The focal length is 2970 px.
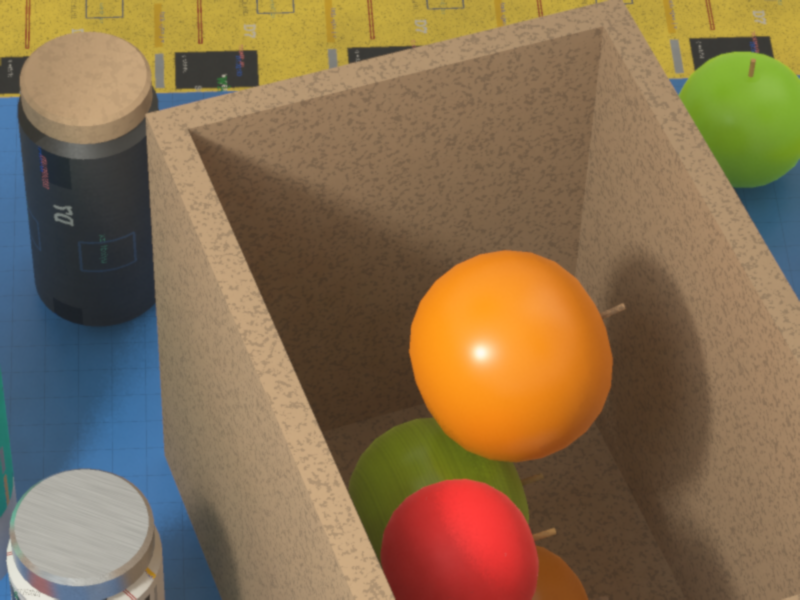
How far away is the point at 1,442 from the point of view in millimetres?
1217

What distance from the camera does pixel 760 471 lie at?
1.14 m

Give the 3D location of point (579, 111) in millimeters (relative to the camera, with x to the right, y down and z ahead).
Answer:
(74, -78, 1220)

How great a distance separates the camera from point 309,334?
126.7 centimetres

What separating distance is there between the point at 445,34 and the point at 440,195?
1.49 metres

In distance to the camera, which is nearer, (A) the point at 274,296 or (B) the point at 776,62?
(A) the point at 274,296

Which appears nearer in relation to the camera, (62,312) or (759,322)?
(759,322)

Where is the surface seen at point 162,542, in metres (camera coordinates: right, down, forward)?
(-0.103, 0.105, 1.287)

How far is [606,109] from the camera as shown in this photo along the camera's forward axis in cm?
120.8

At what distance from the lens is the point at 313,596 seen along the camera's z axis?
1.07 m

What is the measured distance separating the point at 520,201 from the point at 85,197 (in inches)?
7.51

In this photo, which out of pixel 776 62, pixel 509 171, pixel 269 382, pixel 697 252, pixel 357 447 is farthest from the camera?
pixel 776 62

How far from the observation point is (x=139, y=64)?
1277 mm

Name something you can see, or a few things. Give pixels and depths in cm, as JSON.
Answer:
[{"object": "jar", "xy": [88, 176], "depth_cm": 127.7}]

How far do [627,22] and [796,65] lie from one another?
1.53 metres

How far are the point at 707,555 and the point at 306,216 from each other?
0.715 feet

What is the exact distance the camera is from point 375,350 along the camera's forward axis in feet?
4.24

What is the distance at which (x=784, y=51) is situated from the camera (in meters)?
2.70
